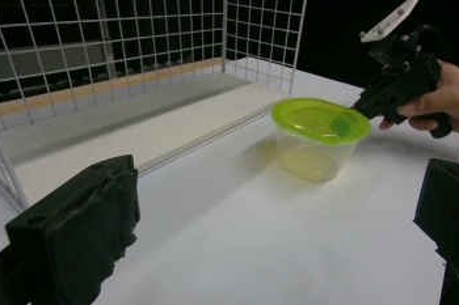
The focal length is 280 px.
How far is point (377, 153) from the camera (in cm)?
37.3
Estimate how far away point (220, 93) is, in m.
0.458
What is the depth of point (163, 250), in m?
0.214
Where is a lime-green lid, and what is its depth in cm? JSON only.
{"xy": [312, 118], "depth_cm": 33.8}
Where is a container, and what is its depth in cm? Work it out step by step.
Location: (312, 153)
Opposite edges: (277, 140), (362, 140)
Apparent size = 362 - 277 = 85 px
Actual size ~ 8.6 cm
Depth = focal length * actual size / apparent size = 280 * 8.6 / 85 = 28.3 cm
